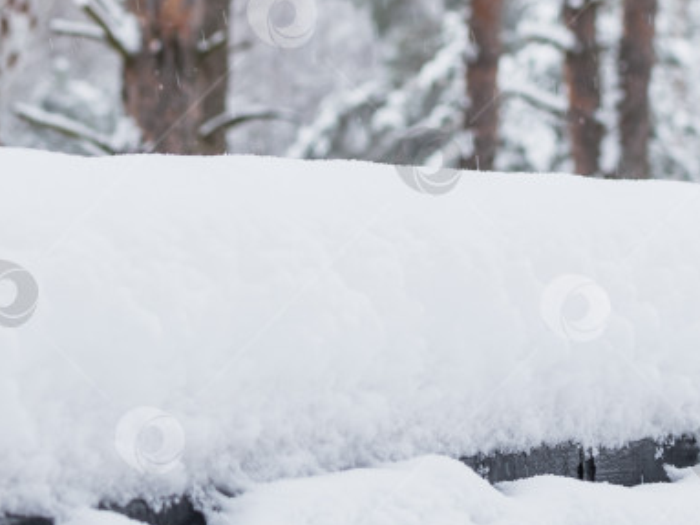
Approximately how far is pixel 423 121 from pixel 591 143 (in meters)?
5.34

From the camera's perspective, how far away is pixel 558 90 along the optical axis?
56.5ft

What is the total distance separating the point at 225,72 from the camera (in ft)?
21.2

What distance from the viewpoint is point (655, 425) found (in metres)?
2.87

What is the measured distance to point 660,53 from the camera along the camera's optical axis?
1593 centimetres

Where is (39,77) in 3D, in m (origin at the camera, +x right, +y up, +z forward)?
(-6.60, 3.92, 26.70)

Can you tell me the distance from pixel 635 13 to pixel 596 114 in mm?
895

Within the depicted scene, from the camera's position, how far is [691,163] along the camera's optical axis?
1729cm

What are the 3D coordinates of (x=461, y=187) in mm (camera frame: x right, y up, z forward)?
(244, 164, 2836)

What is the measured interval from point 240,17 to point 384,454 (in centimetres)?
3127

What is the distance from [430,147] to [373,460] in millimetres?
13629

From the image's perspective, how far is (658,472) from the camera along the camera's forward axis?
2914 mm

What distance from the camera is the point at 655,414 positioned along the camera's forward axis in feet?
9.41

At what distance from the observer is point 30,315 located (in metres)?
1.93

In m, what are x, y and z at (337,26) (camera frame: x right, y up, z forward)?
(-0.38, 6.59, 35.93)

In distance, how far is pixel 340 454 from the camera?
91.7 inches
